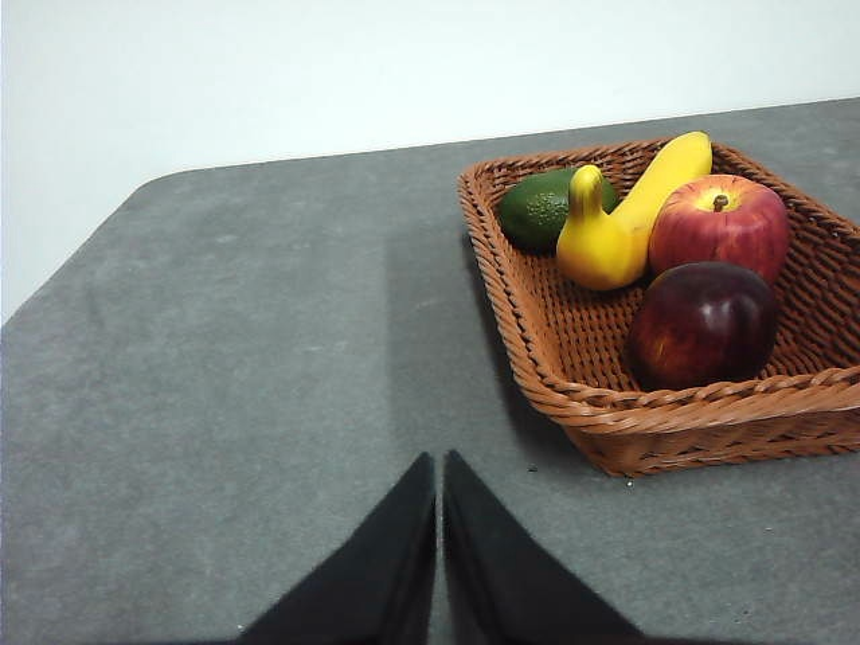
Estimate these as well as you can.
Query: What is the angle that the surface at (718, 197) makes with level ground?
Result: 12°
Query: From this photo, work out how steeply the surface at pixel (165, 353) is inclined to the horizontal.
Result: 0°
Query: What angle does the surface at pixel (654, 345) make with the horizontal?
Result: 81°
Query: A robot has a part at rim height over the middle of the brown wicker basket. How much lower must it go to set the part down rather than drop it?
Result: 5.3cm
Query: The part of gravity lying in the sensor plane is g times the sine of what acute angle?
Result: 57°
